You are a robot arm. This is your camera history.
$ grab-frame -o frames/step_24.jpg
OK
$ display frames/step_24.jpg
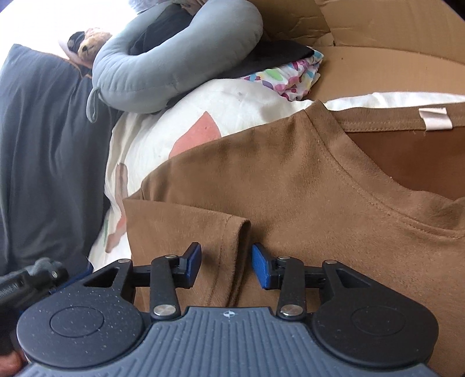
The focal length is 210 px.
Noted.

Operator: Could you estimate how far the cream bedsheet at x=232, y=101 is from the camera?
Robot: 8.2 inches
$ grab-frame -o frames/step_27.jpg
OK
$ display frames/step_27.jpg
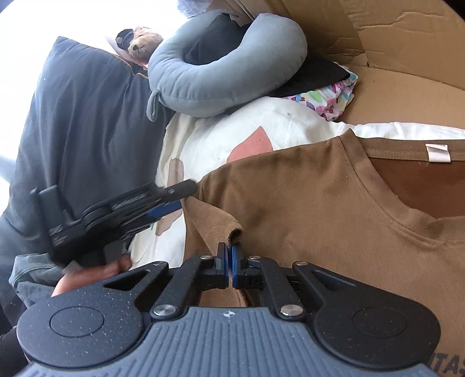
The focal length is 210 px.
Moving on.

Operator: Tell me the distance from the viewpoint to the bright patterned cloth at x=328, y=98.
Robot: 10.6 inches
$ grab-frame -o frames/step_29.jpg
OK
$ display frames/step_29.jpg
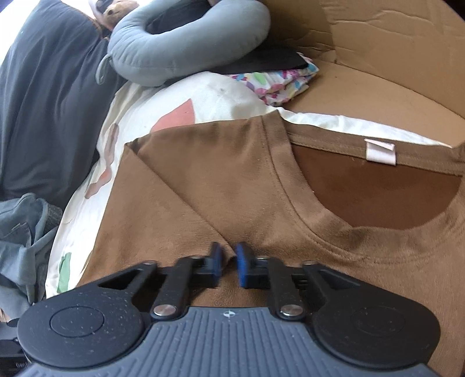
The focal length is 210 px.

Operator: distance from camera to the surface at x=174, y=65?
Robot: 9.6 inches
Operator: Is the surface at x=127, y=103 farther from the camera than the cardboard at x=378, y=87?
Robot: yes
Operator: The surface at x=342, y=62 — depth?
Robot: 11.2 inches
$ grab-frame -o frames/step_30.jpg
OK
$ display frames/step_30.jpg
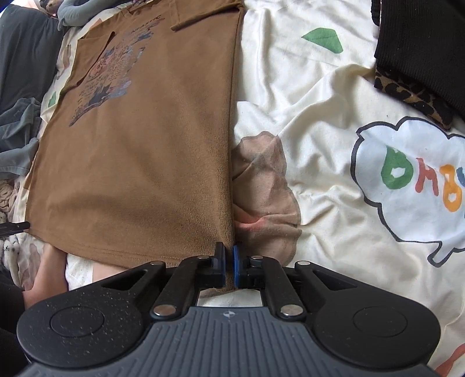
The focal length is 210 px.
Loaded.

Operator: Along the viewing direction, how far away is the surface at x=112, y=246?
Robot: 8.4 inches
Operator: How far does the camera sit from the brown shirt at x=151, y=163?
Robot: 9.0 inches
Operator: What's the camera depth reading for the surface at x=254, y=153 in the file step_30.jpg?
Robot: 7.2 inches
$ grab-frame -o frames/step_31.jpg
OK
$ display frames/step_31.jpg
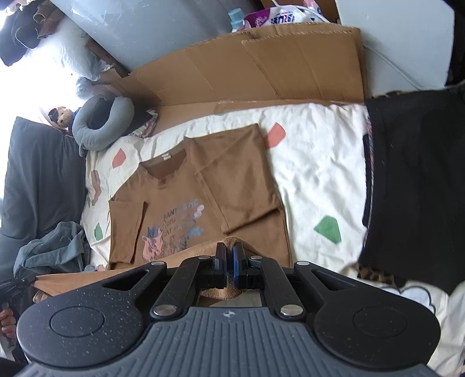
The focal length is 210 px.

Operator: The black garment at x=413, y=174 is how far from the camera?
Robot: 8.9 inches
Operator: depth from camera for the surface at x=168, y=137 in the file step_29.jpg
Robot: 9.3 inches
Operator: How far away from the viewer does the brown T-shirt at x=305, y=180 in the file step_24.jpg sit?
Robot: 6.0 inches
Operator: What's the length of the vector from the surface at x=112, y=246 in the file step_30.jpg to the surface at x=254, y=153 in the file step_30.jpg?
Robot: 7.2 inches
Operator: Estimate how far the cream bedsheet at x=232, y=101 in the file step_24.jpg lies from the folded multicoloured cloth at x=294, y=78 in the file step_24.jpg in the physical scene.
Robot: 3.7 inches
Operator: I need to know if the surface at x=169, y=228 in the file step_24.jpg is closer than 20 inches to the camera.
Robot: yes
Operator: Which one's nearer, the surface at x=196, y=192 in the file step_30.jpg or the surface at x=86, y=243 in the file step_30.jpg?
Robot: the surface at x=196, y=192 in the file step_30.jpg
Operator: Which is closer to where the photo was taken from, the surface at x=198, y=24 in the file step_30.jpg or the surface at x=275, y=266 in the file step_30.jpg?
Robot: the surface at x=275, y=266 in the file step_30.jpg
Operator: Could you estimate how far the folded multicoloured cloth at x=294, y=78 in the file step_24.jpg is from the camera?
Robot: 9.1 inches
